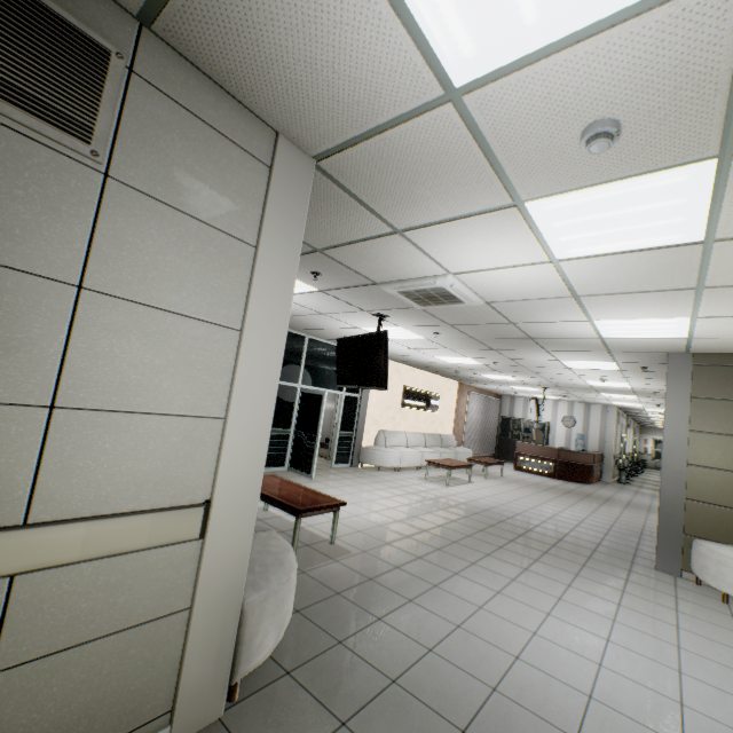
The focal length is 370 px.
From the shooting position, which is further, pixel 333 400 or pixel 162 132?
pixel 333 400

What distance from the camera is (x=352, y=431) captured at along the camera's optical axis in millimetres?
10453

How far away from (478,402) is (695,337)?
1205 cm

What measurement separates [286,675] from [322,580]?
1323 millimetres

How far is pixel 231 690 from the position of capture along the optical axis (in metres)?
2.12

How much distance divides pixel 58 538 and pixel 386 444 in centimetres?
999

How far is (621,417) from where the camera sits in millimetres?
18266

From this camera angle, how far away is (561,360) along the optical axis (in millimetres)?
7625

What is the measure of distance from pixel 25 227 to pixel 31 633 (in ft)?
5.07

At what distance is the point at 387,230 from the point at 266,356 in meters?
1.67

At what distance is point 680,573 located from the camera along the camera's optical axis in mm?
5258

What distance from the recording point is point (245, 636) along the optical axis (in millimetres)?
2098

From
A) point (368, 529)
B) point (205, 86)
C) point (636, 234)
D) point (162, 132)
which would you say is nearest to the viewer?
point (162, 132)

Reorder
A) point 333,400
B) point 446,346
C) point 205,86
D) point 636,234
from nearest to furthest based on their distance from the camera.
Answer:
point 205,86, point 636,234, point 446,346, point 333,400

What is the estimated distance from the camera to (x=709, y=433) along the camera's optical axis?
5.34 meters

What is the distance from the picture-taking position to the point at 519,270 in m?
3.55

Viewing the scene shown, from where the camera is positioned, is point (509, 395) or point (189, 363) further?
point (509, 395)

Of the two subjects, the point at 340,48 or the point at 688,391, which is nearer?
the point at 340,48

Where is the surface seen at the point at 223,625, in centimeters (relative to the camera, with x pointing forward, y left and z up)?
(201, 78, -142)

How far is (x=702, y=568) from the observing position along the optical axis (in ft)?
15.9

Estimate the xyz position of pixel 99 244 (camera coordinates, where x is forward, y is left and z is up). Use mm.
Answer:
(1523, 1112, 507)

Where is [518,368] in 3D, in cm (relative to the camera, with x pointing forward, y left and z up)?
(949, -393, -4)

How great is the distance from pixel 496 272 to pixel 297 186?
2.23 meters
